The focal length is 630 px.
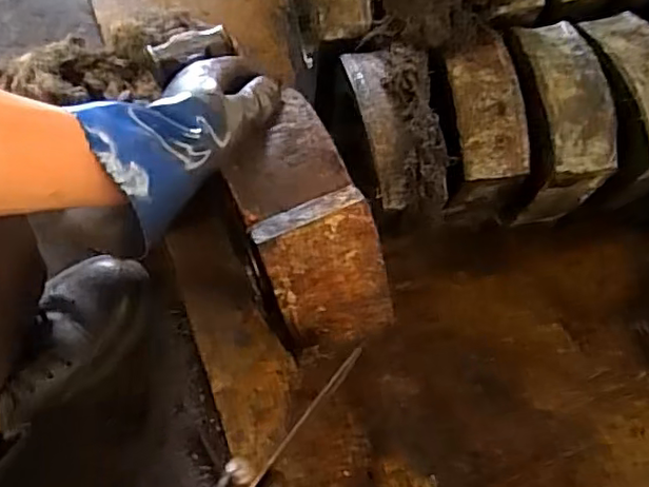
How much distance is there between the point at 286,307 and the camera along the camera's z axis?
0.468m

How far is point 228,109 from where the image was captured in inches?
18.34

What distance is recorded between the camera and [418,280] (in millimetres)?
672

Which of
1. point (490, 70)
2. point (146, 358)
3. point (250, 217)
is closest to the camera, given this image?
point (250, 217)

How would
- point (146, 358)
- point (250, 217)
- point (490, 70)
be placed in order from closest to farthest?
point (250, 217), point (490, 70), point (146, 358)

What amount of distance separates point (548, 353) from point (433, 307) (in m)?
0.127

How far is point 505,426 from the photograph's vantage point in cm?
62.7

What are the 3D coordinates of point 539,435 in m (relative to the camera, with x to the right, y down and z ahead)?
(0.214, 0.191, 0.625)

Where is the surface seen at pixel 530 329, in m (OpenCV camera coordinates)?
(0.217, 0.090, 0.662)

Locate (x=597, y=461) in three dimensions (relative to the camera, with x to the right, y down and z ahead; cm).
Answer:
(26.9, 21.4, 61.9)

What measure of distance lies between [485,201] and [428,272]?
11.9 cm

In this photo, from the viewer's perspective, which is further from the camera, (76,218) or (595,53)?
(76,218)

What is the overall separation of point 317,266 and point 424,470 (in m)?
0.273

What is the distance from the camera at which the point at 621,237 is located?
0.676 m

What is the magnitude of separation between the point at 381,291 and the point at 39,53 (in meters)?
0.479

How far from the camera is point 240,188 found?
1.522 ft

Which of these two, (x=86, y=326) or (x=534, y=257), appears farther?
(x=534, y=257)

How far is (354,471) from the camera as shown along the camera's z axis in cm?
61.1

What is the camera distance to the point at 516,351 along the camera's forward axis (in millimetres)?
655

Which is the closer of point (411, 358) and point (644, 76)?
point (644, 76)

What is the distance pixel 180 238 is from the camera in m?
0.701

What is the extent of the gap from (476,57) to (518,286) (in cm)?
25.5

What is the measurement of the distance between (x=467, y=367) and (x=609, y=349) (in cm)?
14.9
